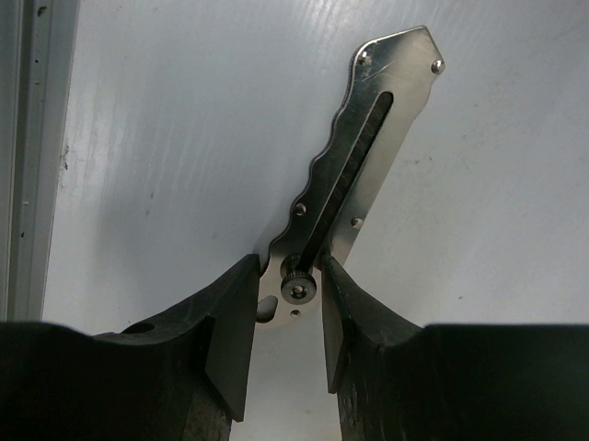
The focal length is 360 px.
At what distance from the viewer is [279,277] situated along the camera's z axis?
15.4cm

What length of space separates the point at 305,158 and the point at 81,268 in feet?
0.335

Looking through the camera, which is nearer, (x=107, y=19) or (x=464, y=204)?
(x=107, y=19)

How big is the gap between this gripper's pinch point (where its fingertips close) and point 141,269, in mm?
61

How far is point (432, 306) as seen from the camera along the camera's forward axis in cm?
16.9

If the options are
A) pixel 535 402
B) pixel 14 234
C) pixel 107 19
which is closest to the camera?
pixel 535 402

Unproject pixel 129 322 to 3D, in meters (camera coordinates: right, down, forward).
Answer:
(-0.078, 0.047, 0.160)

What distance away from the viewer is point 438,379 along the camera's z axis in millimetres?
34

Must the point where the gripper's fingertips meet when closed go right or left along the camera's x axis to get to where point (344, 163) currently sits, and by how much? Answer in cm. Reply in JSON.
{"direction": "right", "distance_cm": 2.1}

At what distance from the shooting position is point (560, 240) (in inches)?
6.25

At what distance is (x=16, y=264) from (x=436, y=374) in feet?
0.565

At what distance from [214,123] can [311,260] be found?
0.066 m

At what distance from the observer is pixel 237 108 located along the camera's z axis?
0.125m

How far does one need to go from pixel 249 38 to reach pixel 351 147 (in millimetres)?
50

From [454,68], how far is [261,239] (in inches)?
3.74

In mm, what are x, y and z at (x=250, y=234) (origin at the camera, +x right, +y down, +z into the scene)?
(-21, 7, 146)

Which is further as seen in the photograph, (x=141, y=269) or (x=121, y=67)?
(x=141, y=269)

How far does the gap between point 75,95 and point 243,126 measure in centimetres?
5.6

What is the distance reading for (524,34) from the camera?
121mm

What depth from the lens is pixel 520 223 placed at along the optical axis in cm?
15.4

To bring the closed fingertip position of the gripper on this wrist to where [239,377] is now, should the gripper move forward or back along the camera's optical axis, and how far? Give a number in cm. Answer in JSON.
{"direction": "back", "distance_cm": 3.4}

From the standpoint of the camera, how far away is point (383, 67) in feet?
0.400

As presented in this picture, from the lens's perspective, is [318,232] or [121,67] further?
[318,232]

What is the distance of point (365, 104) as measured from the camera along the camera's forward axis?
0.126 meters

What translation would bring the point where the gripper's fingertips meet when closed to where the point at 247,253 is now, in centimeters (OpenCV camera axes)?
(-1.7, -0.5, 0.1)

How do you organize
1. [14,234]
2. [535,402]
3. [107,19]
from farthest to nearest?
[14,234] > [107,19] > [535,402]

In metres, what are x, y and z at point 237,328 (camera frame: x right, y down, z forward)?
(-0.020, 0.034, 0.109)
